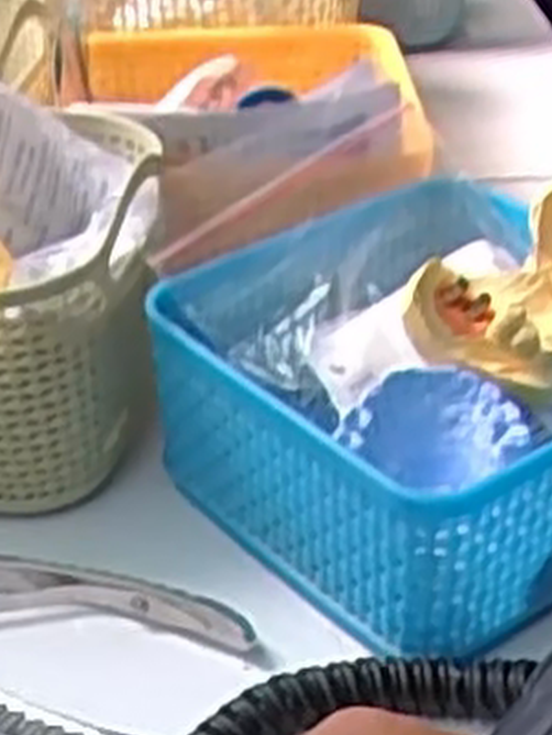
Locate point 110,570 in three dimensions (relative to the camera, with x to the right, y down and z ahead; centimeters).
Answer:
(-4.7, 5.8, 38.1)

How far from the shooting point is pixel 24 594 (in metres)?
0.380

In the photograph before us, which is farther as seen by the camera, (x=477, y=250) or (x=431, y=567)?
(x=477, y=250)

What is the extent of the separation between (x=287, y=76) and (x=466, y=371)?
0.247m

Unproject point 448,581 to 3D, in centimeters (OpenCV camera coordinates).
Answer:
(4.3, 5.4, 33.4)

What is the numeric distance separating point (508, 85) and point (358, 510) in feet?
1.334

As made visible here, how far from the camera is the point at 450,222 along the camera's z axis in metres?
0.444

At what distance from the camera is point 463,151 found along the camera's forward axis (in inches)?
24.92

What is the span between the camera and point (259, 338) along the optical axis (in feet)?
1.316

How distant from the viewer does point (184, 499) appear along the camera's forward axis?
0.416m

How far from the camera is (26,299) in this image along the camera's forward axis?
0.366 m

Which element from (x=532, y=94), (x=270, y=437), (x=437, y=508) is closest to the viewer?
(x=437, y=508)

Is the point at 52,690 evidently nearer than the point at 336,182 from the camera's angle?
Yes

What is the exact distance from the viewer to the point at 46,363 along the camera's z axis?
380 millimetres

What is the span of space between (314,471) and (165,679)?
73 mm

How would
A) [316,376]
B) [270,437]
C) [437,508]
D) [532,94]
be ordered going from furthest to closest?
1. [532,94]
2. [316,376]
3. [270,437]
4. [437,508]

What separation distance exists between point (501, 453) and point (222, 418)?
0.079 meters

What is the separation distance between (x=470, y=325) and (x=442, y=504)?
0.084 m

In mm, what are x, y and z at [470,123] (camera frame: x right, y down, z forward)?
(93, -115, 658)

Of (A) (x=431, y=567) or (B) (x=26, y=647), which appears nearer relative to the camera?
(A) (x=431, y=567)

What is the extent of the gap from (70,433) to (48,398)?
16mm

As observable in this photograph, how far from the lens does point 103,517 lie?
408 mm

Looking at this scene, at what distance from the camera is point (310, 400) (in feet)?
1.344
